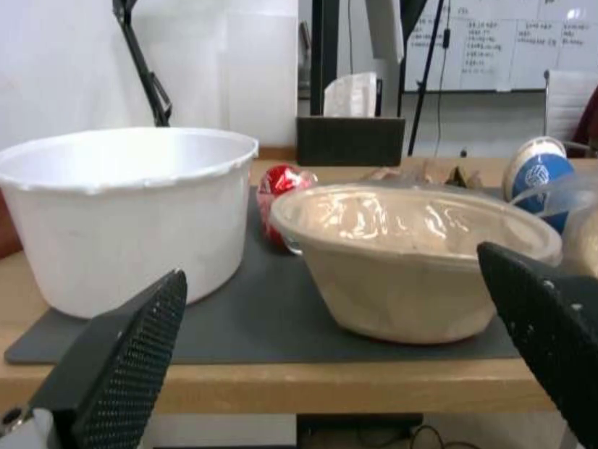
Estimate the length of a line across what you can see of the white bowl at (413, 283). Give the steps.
Real span ≈ 13.0 cm
Edges: (412, 342), (417, 188)
Span in the image = √((417 − 412)² + (342 − 188)²) = 154 px
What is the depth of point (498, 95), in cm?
287.6
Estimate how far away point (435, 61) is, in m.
2.530
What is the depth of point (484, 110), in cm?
291.2
